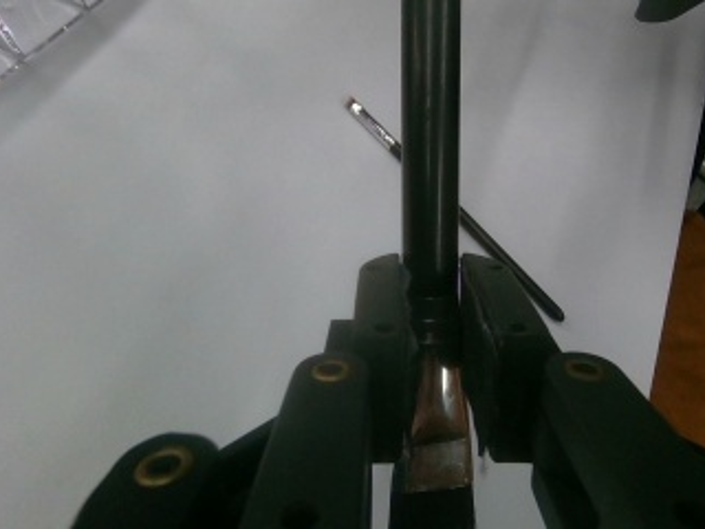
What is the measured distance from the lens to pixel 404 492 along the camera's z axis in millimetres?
93

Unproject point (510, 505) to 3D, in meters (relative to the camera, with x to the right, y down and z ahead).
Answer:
(0.060, 0.091, 0.176)

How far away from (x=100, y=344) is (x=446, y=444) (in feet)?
0.482

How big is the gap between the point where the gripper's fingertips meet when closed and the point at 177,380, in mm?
115

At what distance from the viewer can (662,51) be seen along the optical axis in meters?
0.292

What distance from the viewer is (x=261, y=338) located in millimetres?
193

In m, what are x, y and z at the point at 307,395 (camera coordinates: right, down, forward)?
(-0.006, 0.017, 0.064)

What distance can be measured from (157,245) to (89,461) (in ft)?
0.274

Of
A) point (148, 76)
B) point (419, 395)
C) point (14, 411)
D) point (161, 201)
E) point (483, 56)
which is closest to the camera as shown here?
point (419, 395)

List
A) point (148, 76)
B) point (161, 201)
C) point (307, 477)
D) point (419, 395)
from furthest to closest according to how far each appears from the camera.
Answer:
point (148, 76) > point (161, 201) > point (419, 395) > point (307, 477)

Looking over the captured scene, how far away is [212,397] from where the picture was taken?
18.2 cm

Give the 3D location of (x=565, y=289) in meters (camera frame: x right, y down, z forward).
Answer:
(0.099, 0.012, 0.216)

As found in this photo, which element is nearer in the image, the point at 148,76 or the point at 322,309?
the point at 322,309

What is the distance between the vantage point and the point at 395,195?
22.7 cm

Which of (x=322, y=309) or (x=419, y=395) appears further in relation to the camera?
(x=322, y=309)

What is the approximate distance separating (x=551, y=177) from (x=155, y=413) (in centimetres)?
21.1

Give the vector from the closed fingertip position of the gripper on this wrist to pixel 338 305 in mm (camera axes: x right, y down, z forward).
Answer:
(-23, 9, 89)

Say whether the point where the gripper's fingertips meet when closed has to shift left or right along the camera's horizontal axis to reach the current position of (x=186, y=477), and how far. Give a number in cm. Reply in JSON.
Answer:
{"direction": "left", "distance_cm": 3.6}

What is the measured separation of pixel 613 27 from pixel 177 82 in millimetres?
268

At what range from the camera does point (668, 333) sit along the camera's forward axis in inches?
10.01

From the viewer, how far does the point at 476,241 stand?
8.73 inches

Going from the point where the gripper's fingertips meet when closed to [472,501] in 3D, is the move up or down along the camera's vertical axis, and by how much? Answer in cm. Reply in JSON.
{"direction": "down", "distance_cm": 4.0}

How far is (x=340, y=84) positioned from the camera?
0.250 m

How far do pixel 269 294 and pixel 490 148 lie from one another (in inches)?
5.34

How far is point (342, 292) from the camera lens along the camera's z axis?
204mm

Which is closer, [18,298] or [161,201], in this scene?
[18,298]

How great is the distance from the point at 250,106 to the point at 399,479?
0.197 meters
